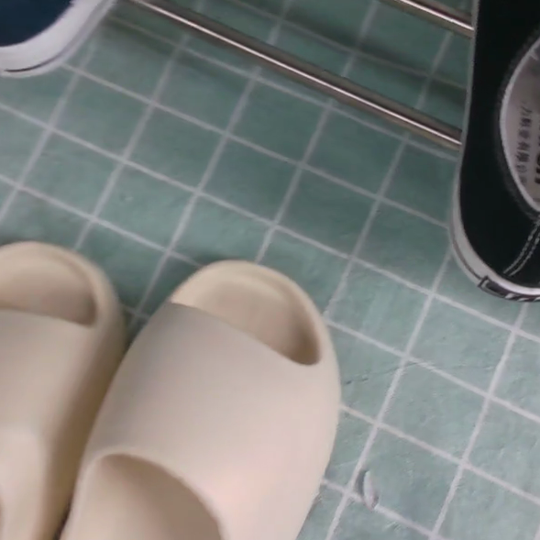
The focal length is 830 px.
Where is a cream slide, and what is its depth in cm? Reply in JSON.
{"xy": [208, 450], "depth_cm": 36.5}
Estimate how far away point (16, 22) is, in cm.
37.7
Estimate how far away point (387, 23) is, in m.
0.495
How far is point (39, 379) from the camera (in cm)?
39.5
